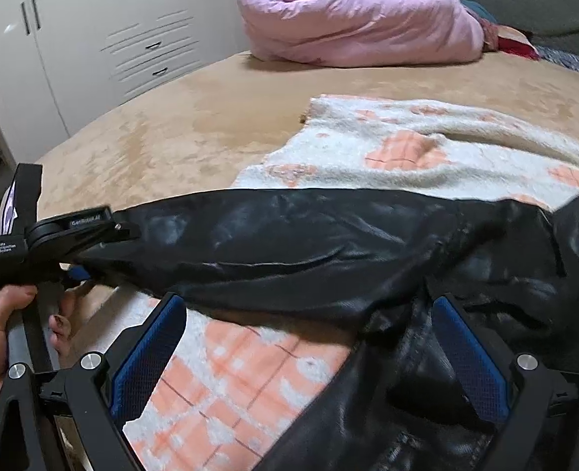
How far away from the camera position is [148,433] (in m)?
0.176

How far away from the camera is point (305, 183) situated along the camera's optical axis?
14.52 inches

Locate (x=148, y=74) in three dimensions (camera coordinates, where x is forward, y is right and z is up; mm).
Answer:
(1703, -978, 1064)

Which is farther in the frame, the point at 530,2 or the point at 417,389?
the point at 530,2

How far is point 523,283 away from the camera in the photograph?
0.187 m

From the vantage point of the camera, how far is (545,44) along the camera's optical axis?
97.0 cm

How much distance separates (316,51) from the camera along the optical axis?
0.825 m

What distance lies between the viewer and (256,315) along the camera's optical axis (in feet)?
0.804

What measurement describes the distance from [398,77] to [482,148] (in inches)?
16.63

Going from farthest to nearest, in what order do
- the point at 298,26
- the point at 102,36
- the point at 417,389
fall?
the point at 102,36
the point at 298,26
the point at 417,389

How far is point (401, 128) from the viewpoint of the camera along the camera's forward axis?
412mm

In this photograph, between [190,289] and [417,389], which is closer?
[417,389]

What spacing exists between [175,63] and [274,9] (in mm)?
1465

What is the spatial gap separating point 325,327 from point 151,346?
6.65 inches

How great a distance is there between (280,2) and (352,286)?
2.855ft

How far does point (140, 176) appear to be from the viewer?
47.4 centimetres

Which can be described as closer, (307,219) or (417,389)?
(417,389)

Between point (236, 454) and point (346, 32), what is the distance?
95.7 cm

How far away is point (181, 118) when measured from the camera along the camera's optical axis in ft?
2.163

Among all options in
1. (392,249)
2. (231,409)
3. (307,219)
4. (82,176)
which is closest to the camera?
(231,409)

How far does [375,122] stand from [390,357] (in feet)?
1.172

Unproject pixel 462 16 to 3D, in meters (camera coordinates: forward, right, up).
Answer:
(0.695, 0.571, 0.721)

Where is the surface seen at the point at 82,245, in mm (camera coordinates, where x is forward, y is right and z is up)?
(223, -182, -13)
